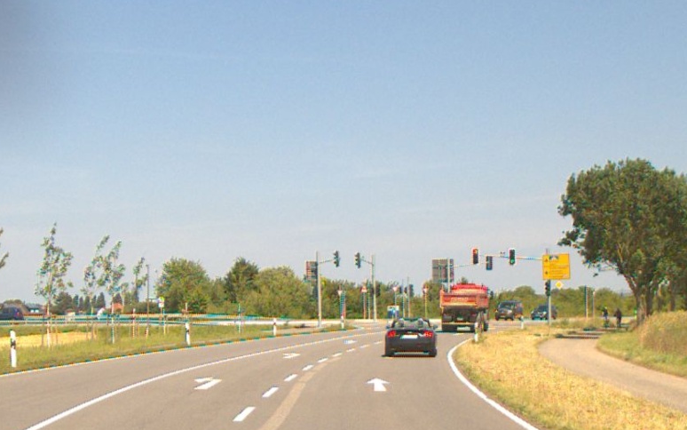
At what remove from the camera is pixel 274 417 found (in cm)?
1994

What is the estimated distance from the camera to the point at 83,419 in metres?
19.5

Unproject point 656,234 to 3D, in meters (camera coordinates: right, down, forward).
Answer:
(17.14, 1.11, 80.47)

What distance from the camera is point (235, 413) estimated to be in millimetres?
20699

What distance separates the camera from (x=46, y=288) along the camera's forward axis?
69450mm

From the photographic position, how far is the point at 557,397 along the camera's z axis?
23.8 meters

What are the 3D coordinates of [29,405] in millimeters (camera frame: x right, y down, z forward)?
(-4978, 2875, 22327)

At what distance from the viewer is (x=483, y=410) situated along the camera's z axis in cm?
2193

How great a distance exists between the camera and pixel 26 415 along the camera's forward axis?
20.5 metres

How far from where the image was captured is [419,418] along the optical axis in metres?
20.2

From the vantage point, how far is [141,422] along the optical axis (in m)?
18.9

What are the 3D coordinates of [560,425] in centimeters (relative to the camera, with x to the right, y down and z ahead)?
(288, 267, 1917)
